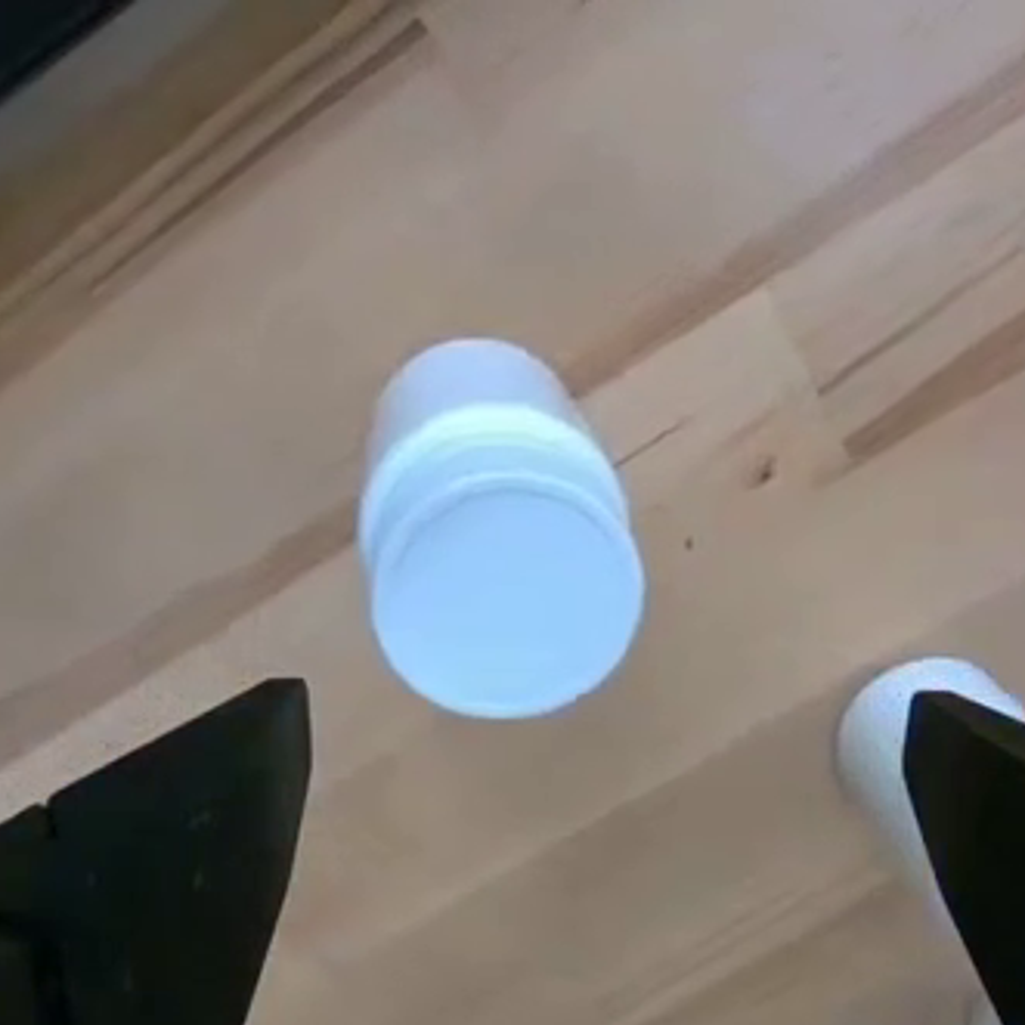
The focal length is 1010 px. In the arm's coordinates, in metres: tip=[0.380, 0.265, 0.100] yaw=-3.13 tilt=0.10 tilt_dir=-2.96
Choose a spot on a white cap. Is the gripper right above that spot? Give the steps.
White cap: pixel (503, 562)
Where the gripper would land: (594, 656)
Offset right in the picture ≈ -0.012 m
Offset up in the picture ≈ 0.014 m
Picture right, in the arm's axes = (cos(yaw), sin(yaw)) = (cos(-3.13), sin(-3.13)) = (-1.000, -0.012)
Picture up, in the arm's axes = (-sin(yaw), cos(yaw)) = (0.012, -1.000)
Move = offset right * picture right + offset up * picture up = -0.012 * (-1.000, -0.012) + 0.014 * (0.012, -1.000) = (0.012, -0.014) m
Target = tip + move = (0.380, 0.265) + (0.012, -0.014) = (0.392, 0.251) m
Distance to move = sqrt(0.012^2 + (-0.014)^2) = 0.018 m
Lined up (within 0.02 m)? 0.018 < 0.02, so yes
